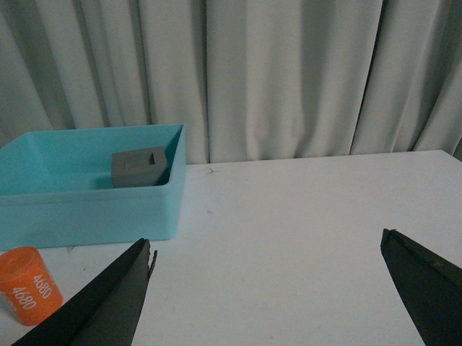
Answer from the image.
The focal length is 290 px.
Operator check: the square-hole cube at column 139, row 166 left or right of TCP?
Answer:
left
How should the jaws travel relative to themselves to get to the cylinder at column 27, row 285?
Answer:
left 22.1 centimeters, down 17.6 centimeters, forward 12.3 centimeters
How deep is the square-hole cube at column 139, row 166 relative to the fingertips, in the gripper's pointing direction?
Answer:
~33.6 centimeters
